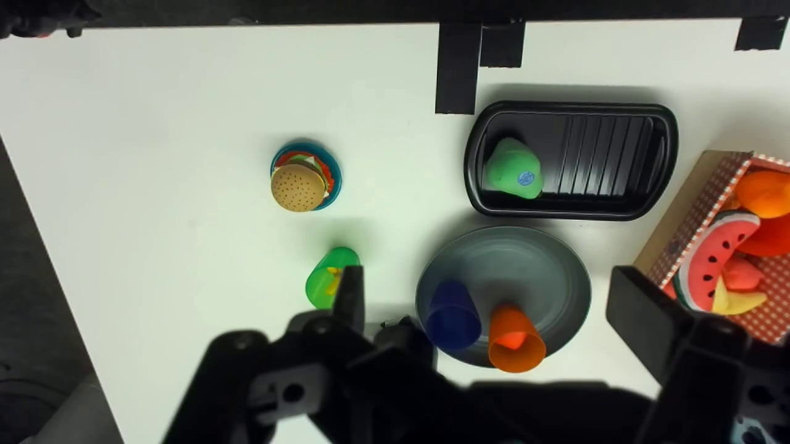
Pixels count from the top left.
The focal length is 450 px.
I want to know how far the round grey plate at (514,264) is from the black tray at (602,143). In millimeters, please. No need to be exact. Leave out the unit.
206
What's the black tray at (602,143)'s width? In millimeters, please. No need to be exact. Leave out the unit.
150
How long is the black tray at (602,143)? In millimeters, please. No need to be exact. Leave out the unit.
257
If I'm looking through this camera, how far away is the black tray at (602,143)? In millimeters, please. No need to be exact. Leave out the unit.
580
